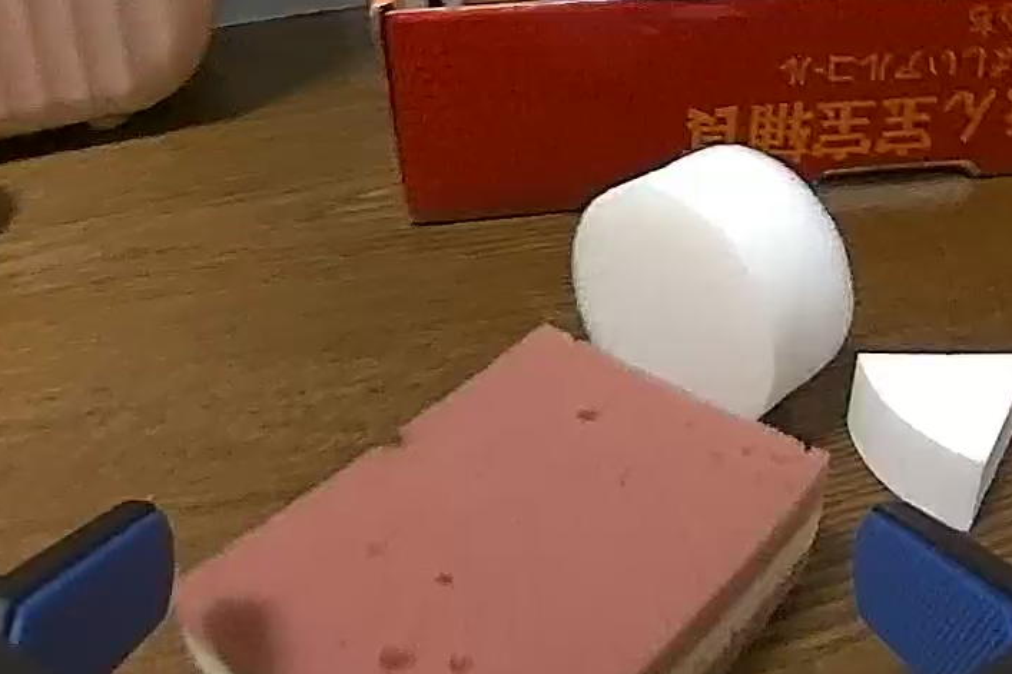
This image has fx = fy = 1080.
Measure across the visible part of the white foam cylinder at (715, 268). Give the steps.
Actual size ~ 6.3 cm
Edge pixels: (587, 209), (848, 329)
Size in the image = sqrt((848 - 587)**2 + (329 - 209)**2) = 287 px
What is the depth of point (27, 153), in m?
0.404
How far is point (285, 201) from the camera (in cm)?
35.4
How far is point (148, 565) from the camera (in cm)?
12.5
